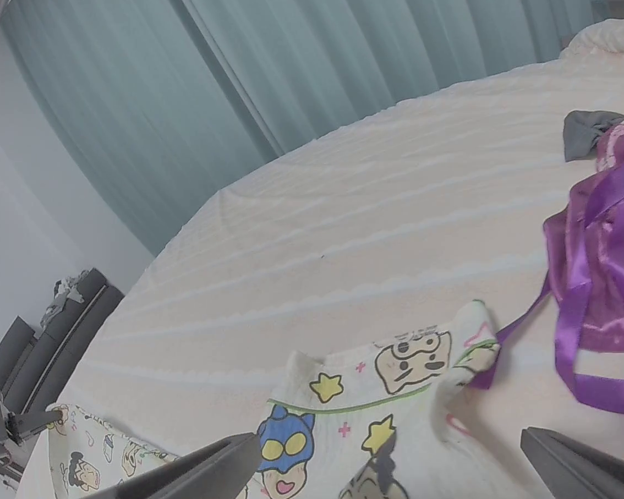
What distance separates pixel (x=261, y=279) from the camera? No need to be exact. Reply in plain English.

Approximately 368 millimeters.

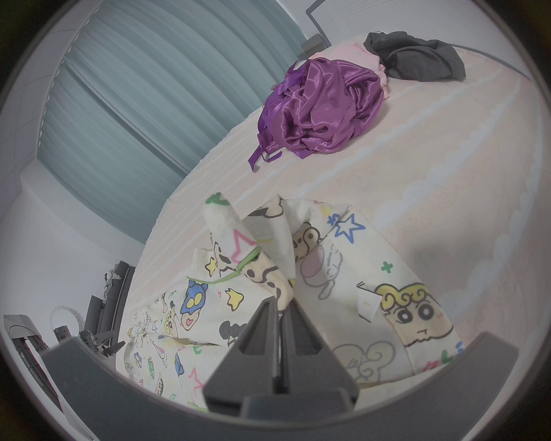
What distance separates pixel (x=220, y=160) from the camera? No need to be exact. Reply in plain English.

Approximately 549 millimeters.

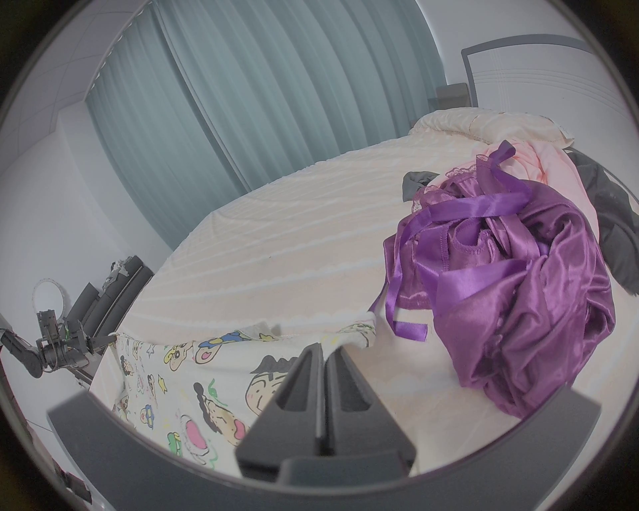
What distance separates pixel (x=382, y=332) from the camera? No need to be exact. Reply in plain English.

Approximately 156 millimeters.

